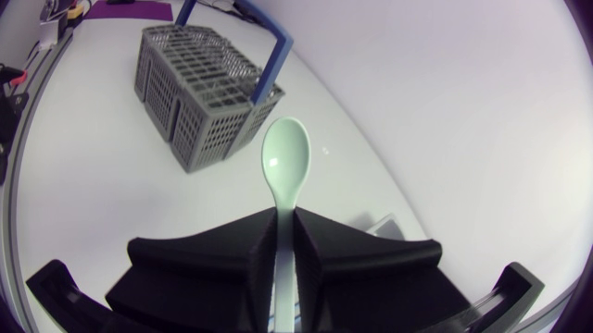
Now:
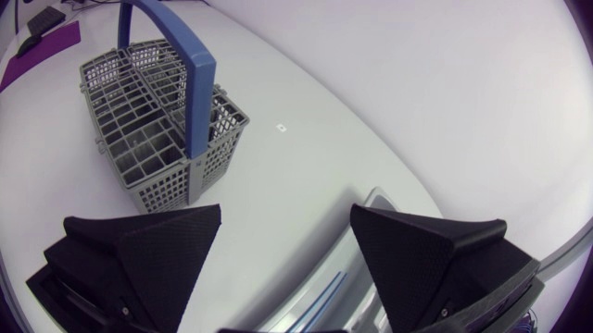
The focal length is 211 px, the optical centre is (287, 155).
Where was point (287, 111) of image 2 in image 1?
[331, 141]
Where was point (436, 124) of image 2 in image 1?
[450, 183]
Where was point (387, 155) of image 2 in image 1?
[402, 204]
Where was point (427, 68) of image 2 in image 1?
[450, 134]
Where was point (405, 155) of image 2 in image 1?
[417, 209]
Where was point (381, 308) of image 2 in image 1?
hidden
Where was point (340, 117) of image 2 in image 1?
[370, 161]
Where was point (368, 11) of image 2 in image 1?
[411, 79]
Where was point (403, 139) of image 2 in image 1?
[419, 193]
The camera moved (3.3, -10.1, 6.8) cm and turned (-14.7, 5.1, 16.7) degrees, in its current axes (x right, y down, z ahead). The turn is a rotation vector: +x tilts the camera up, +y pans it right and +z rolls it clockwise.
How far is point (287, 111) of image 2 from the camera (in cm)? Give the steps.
Same point in image 1: (331, 141)
Lens distortion: small
Without the rotation = (331, 141) rotated by (14.7, -5.1, -16.7) degrees = (300, 76)
Disparity in y = 76 - 111 = -35 px
Pixels from centre = 76 - 155 = -79 px
Depth = (focal length * move down - pixels from centre * move ahead) / disparity = (211 * (-10.1) - (-79) * 6.8) / (-35) = (-2131.1 - (-537.2)) / (-35) = -1593.9 / (-35) = 45.5 cm
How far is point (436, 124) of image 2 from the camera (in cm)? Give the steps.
Same point in image 1: (450, 183)
Lens distortion: too large to triangulate
Depth: about 46.3 cm
